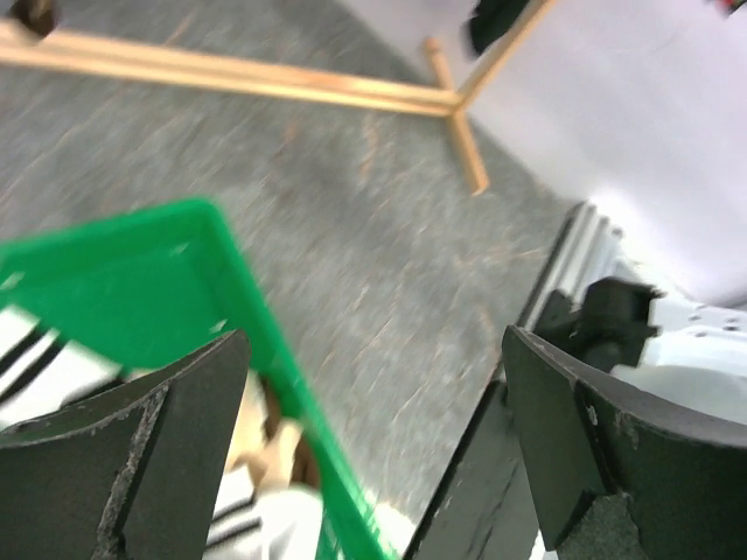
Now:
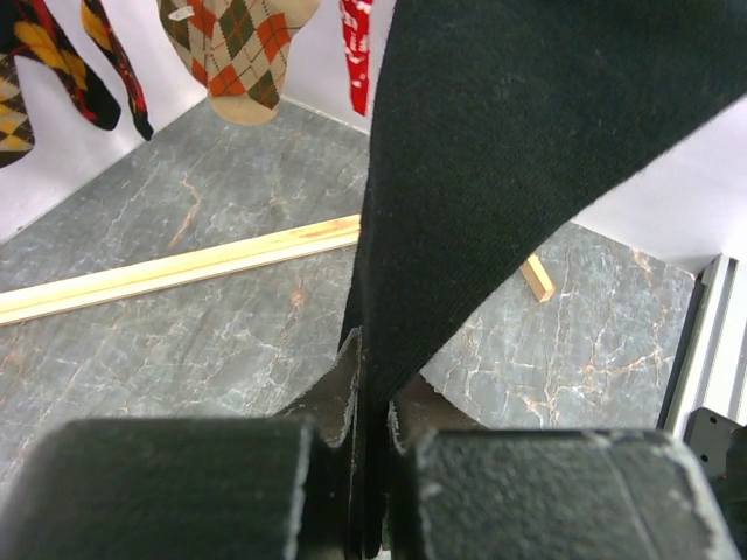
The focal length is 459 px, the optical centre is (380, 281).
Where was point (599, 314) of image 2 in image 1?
[508, 215]
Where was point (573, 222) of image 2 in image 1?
[501, 145]
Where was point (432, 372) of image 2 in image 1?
[391, 222]
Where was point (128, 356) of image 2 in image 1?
[124, 134]
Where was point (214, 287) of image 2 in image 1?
[211, 99]
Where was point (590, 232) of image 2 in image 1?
[511, 157]
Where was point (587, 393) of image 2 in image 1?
[493, 264]
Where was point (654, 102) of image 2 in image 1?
moved
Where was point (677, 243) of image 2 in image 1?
[563, 184]
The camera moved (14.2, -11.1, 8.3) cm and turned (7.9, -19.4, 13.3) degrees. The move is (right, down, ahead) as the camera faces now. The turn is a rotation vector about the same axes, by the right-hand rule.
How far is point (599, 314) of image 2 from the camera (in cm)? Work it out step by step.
Same point in image 1: (508, 215)
Lens distortion: small
Without the rotation = (508, 215) rotated by (-7.9, 19.4, -13.3) degrees = (680, 222)
Parallax in y = 222 - 314 = -92 px
Pixels from centre = 222 - 281 = -59 px
Depth = (focal length * move down - pixels from centre * move ahead) / parallax = (459 * (-11.1) - (-59) * 8.3) / (-92) = (-5094.9 - (-489.7)) / (-92) = -4605.2 / (-92) = 50.1 cm
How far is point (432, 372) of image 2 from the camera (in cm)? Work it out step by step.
Same point in image 1: (391, 222)
Lens distortion: small
Without the rotation = (391, 222) rotated by (-7.9, 19.4, -13.3) degrees = (544, 264)
Parallax in x = 544 - 432 = 112 px
Pixels from centre = 544 - 380 = 164 px
Depth = (focal length * move right - pixels from centre * move ahead) / parallax = (459 * 14.2 - 164 * 8.3) / 112 = (6517.8 - 1361.2) / 112 = 5156.6 / 112 = 46.0 cm
